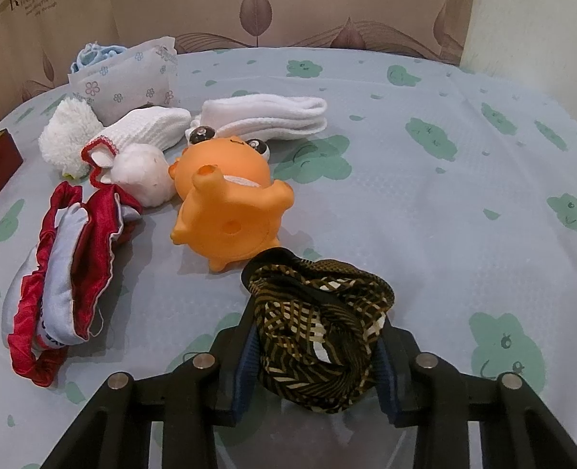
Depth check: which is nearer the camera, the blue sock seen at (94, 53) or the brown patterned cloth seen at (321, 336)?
the brown patterned cloth
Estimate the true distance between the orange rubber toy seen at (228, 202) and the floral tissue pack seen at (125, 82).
approximately 6.9 inches
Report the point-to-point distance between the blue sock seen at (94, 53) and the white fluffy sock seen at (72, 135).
approximately 2.8 inches
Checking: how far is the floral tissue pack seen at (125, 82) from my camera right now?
approximately 7.4 inches
